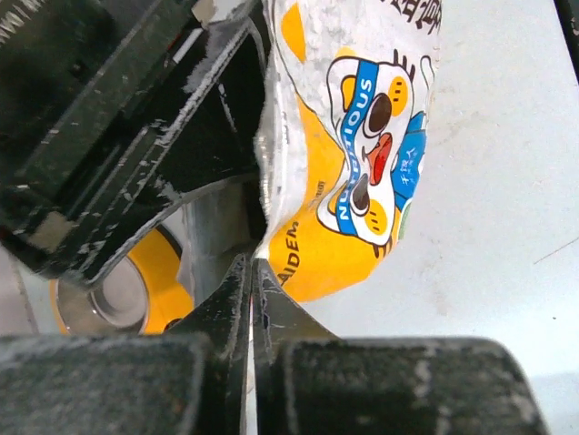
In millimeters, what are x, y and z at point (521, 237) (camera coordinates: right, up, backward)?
(222, -19, -392)

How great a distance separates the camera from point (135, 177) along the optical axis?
112 mm

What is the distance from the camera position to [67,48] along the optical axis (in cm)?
9.8

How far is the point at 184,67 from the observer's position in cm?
12.8

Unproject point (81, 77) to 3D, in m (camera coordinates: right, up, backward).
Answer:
(-0.057, 0.038, -0.102)

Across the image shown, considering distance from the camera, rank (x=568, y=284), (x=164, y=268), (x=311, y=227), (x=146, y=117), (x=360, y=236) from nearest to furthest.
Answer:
(x=146, y=117) → (x=311, y=227) → (x=360, y=236) → (x=568, y=284) → (x=164, y=268)

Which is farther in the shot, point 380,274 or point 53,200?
point 380,274

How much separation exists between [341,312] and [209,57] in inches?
14.21

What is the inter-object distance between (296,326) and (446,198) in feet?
1.179

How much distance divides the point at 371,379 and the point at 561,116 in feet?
1.415

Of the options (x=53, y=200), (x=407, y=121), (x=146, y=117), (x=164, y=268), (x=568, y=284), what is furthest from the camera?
(x=164, y=268)

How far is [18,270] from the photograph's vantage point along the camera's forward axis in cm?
55.1

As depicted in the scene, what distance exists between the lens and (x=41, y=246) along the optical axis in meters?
0.092

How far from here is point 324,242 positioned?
0.672 ft

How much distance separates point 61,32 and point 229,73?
0.059 metres

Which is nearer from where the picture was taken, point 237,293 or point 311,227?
point 237,293

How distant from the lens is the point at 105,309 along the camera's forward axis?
1.634ft

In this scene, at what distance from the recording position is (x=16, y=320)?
538mm

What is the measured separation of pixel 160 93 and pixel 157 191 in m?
0.032

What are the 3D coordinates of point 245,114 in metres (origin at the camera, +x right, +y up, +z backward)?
(-0.018, 0.042, -0.158)

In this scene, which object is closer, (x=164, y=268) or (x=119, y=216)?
(x=119, y=216)

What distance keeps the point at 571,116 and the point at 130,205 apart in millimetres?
408

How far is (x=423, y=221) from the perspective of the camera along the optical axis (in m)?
0.411
